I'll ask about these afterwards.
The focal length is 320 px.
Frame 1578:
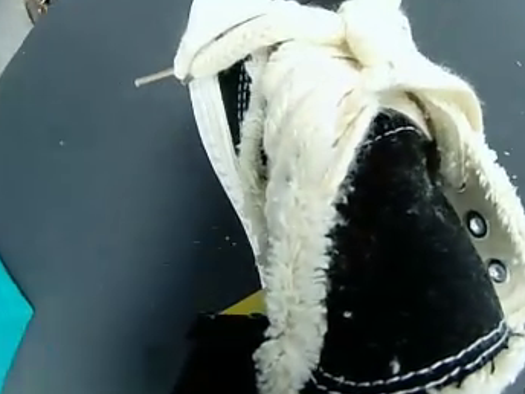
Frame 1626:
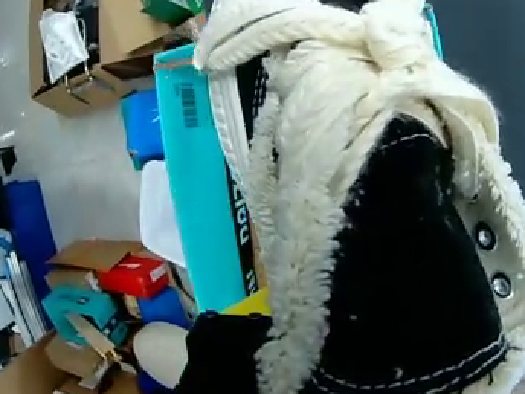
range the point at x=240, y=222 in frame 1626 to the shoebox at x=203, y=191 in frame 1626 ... 7.8 cm
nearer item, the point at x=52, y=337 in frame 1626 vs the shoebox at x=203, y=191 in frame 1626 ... the shoebox at x=203, y=191 in frame 1626
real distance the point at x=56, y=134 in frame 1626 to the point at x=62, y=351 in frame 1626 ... 111.0 cm
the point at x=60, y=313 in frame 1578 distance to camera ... 26.1 cm
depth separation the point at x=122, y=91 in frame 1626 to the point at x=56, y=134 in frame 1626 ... 36.5 cm
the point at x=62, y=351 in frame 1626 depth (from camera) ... 117.9 cm
